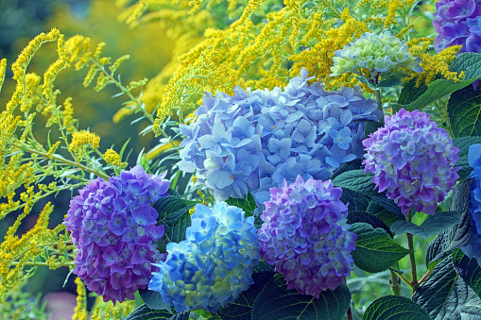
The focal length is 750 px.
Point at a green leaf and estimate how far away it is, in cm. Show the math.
Pixel: (428, 225)
Opposite edges: (393, 231), (460, 218)
Apparent size = sqrt((460 - 393)**2 + (231 - 218)**2) = 68 px
Real size ~ 7.2 cm
Depth = focal length * real size / apparent size = 750 * 7.2 / 68 = 79.4 cm
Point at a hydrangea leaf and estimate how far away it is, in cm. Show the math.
Pixel: (457, 229)
Opposite edges: (439, 259), (471, 180)
Apparent size = sqrt((471 - 439)**2 + (259 - 180)**2) = 85 px
Real size ~ 9.3 cm
Depth = focal length * real size / apparent size = 750 * 9.3 / 85 = 82.1 cm
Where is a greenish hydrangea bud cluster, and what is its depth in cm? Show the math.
Pixel: (374, 56)
Opposite edges: (333, 58), (420, 58)
Apparent size = 420 - 333 = 87 px
Real size ~ 10.5 cm
Depth = focal length * real size / apparent size = 750 * 10.5 / 87 = 90.5 cm
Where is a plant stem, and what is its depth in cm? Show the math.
Pixel: (412, 255)
Opposite edges: (409, 210), (415, 291)
Apparent size = sqrt((415 - 409)**2 + (291 - 210)**2) = 81 px
Real size ~ 9.1 cm
Depth = focal length * real size / apparent size = 750 * 9.1 / 81 = 84.3 cm
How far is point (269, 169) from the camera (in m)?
0.879
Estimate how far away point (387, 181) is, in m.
0.788
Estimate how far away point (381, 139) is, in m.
0.799
